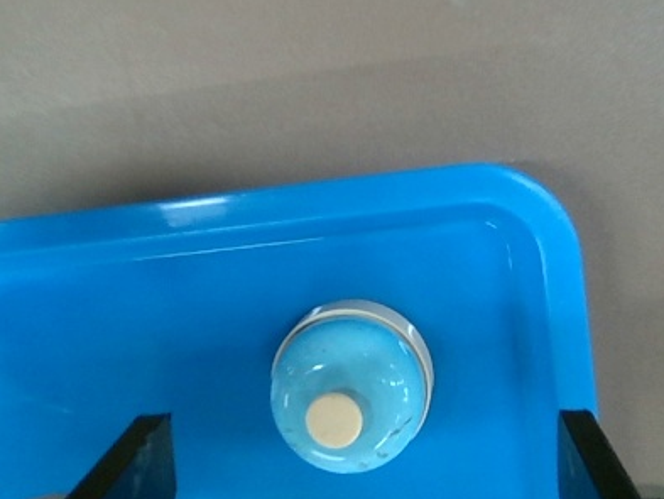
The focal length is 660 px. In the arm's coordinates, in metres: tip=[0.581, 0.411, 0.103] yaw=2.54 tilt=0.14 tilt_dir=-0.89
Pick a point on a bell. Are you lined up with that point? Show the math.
Bell: at (350, 388)
Going straight down, the gripper lands at: (411, 314)
Offset right in the picture: about -0.018 m
Offset up in the picture: about -0.017 m
Picture right, in the arm's axes = (cos(yaw), sin(yaw)) = (cos(2.54), sin(2.54)) = (-0.824, 0.566)
Picture up, in the arm's axes = (-sin(yaw), cos(yaw)) = (-0.566, -0.824)
Move = offset right * picture right + offset up * picture up = -0.018 * (-0.824, 0.566) + (-0.017) * (-0.566, -0.824) = (0.024, 0.004) m
Goal = tip + move = (0.581, 0.411) + (0.024, 0.004) = (0.605, 0.415) m
Length of the move = sqrt(0.024^2 + 0.004^2) = 0.024 m
Lined up (within 0.02 m)? 0.024 >= 0.02, so no
